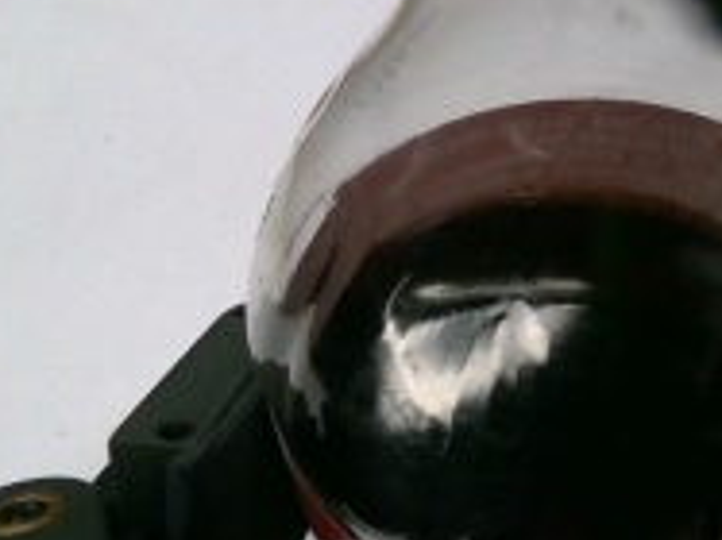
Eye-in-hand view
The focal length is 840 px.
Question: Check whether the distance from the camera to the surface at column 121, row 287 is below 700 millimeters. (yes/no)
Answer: Yes

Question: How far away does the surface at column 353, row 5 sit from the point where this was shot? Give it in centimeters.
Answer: 37.2 centimeters

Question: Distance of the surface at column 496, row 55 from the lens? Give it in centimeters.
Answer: 6.3 centimeters

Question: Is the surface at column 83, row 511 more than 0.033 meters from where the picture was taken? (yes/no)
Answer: Yes

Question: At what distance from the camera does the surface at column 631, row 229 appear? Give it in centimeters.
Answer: 6.1 centimeters

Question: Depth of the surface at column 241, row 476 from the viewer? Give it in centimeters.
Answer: 8.2 centimeters

